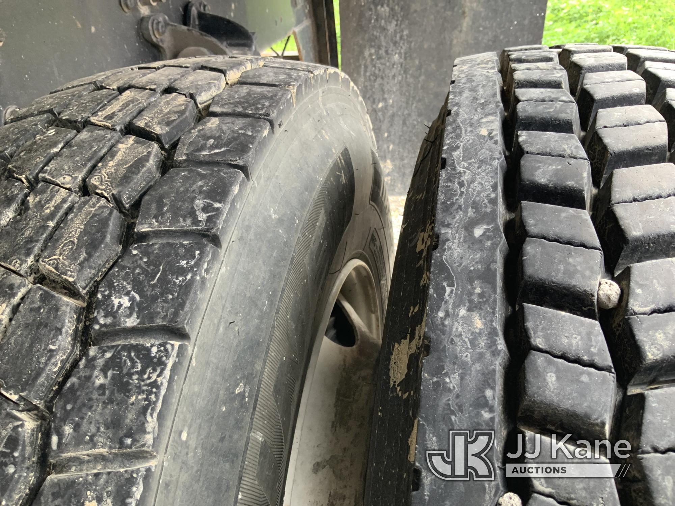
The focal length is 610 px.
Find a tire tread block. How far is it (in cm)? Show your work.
Position in the image: (116, 400)
Edge pixels: (50, 457), (185, 344)
Size in the image = √((185 − 50)² + (457 − 344)²) = 176 px
Physical size ≈ 6.3 cm
Depth = focal length × physical size ÷ size in the image = 610 × 6.3 ÷ 176 = 21.8 cm
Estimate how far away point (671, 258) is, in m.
0.265
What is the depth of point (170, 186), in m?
0.268
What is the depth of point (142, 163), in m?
0.278
